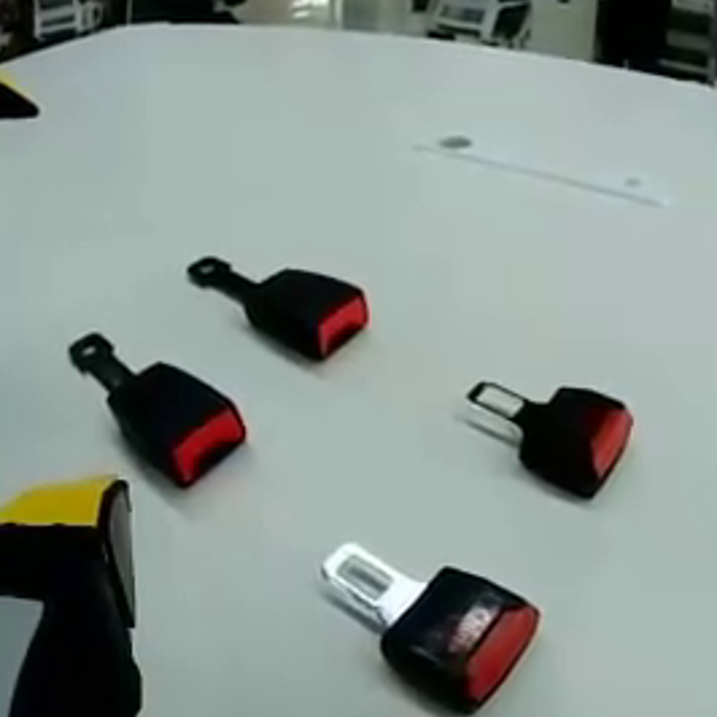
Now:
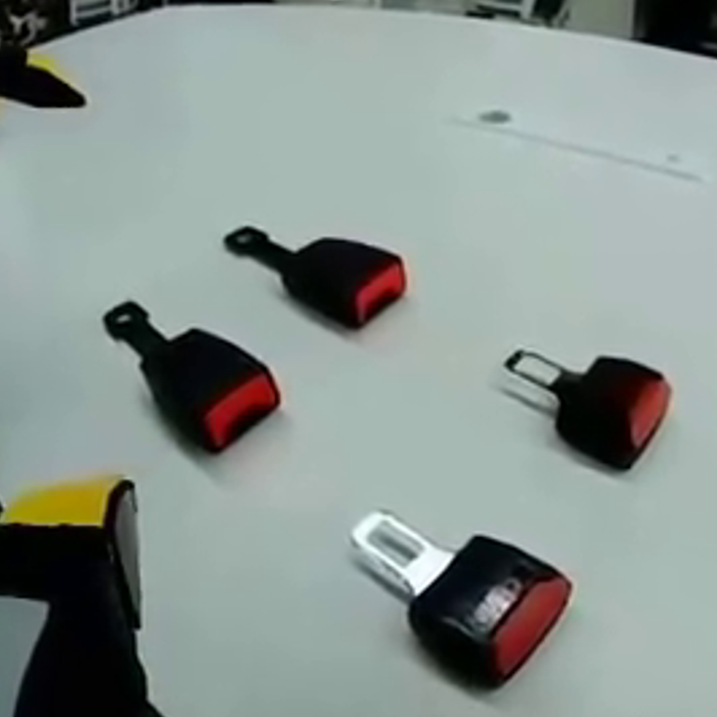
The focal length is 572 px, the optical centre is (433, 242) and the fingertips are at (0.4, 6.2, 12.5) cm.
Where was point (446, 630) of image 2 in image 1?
[417, 659]
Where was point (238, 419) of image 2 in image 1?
[206, 453]
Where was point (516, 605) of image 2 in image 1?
[486, 634]
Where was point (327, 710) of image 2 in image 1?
out of view
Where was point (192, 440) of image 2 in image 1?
[161, 473]
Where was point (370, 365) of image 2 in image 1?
[334, 398]
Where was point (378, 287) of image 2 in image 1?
[340, 319]
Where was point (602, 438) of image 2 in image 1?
[565, 467]
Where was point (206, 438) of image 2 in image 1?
[174, 472]
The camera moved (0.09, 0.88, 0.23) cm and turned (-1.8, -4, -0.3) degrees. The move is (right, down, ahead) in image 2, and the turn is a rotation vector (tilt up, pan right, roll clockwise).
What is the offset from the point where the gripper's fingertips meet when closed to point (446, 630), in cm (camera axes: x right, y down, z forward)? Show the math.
In image 1: (417, 659)
Lens distortion: too large to triangulate
Estimated depth ≈ 17.6 cm
Right of the camera ≈ 0.5 cm
Down from the camera ≈ 14.3 cm
Offset = (right, down, depth) − fingertips = (0.5, 14.3, 17.6) − (0.4, 6.2, 12.5) = (0.1, 8.1, 5.1) cm
Would the fingertips close on that exact spot? no
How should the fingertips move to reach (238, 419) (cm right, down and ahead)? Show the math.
In image 1: (206, 453)
Lens distortion: too large to triangulate
Estimated depth ≈ 27.2 cm
Right of the camera ≈ -10.0 cm
Down from the camera ≈ 9.1 cm
Offset = (right, down, depth) − fingertips = (-10.0, 9.1, 27.2) − (0.4, 6.2, 12.5) = (-10.4, 2.9, 14.7) cm
Would the fingertips close on that exact spot? no
